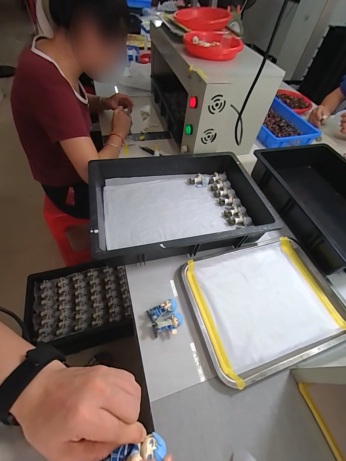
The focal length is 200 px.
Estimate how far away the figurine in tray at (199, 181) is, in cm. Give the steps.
Edges: (189, 179), (209, 183)
Real size ≈ 6.9 cm
Size in the image = √((209 - 189)² + (183 - 179)²) = 20 px
Distance from the camera = focal length · real size / size in the image = 200 · 6.9 / 20 = 69.0 cm
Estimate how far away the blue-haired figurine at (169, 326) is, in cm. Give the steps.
Edges: (152, 328), (182, 321)
Real size ≈ 6.3 cm
Size in the image = √((182 - 152)² + (328 - 321)²) = 31 px
Distance from the camera = focal length · real size / size in the image = 200 · 6.3 / 31 = 40.6 cm
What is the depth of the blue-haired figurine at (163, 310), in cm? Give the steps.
Edges: (148, 317), (176, 303)
Real size ≈ 6.6 cm
Size in the image = √((176 - 148)² + (317 - 303)²) = 31 px
Distance from the camera = focal length · real size / size in the image = 200 · 6.6 / 31 = 42.6 cm
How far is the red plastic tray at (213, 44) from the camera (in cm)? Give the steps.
Edges: (184, 44), (243, 44)
Real size ≈ 18.7 cm
Size in the image = 243 - 184 = 59 px
Distance from the camera = focal length · real size / size in the image = 200 · 18.7 / 59 = 63.4 cm
